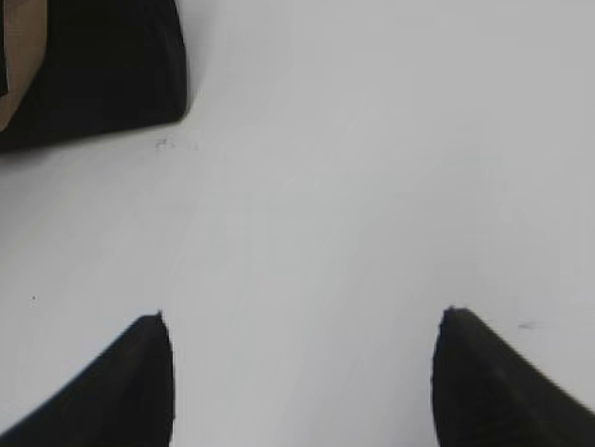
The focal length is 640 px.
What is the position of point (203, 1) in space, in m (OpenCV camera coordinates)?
(-0.080, -0.189, 0.551)

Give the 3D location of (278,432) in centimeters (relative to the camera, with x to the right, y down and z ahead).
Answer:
(-1.1, 12.6, 38.4)

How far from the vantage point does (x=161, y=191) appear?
1.514 feet

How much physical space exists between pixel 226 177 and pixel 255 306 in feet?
0.337

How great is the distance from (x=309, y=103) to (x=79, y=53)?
6.72 inches

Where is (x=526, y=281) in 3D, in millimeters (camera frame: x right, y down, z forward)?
(157, 40, 433)

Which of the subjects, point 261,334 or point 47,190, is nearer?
point 261,334

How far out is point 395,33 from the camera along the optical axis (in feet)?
1.764

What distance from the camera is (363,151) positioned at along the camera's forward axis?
48.0cm

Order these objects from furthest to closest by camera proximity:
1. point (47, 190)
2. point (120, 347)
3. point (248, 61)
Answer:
point (248, 61) > point (47, 190) > point (120, 347)

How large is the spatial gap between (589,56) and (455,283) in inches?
9.61

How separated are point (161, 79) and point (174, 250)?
122 mm

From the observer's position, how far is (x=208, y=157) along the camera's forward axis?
476 mm

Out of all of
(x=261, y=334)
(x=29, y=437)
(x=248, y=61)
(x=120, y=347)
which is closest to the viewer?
(x=29, y=437)

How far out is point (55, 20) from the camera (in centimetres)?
40.7

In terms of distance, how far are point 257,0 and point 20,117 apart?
0.224 metres

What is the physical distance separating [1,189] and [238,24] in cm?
22.9

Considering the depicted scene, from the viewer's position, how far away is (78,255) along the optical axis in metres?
0.437

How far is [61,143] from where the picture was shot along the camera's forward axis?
1.571 ft

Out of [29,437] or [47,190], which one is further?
[47,190]

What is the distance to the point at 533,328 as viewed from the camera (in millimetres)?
417

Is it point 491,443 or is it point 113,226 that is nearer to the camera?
point 491,443

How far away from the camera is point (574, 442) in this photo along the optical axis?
7.6cm
